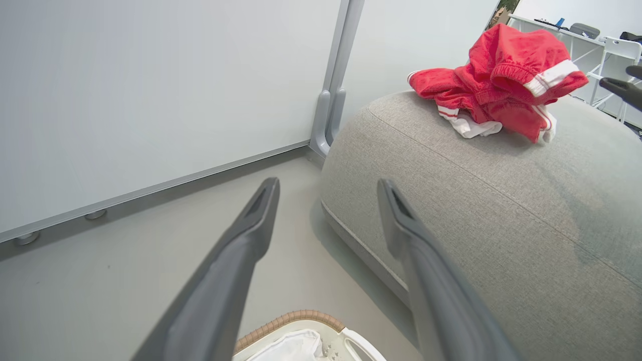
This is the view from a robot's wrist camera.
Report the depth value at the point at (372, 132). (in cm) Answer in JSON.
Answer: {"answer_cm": 40.3}
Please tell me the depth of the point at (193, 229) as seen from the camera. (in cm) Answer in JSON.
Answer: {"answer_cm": 53.1}
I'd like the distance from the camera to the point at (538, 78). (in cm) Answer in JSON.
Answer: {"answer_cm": 26.8}
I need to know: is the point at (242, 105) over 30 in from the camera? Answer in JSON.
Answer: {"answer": false}
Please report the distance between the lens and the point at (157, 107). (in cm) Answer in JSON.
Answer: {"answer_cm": 42.6}
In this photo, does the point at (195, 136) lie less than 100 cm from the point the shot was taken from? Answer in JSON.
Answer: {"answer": true}
